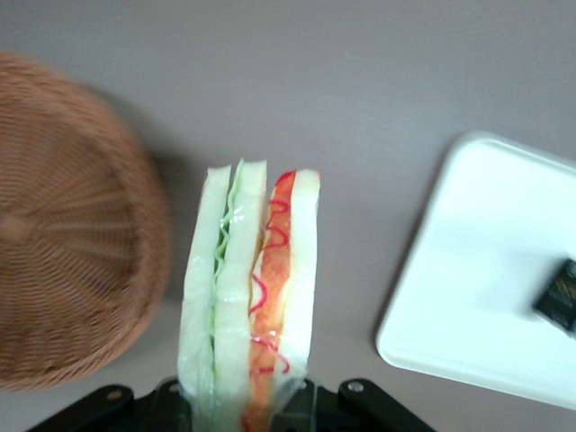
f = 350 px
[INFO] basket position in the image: [63, 270]
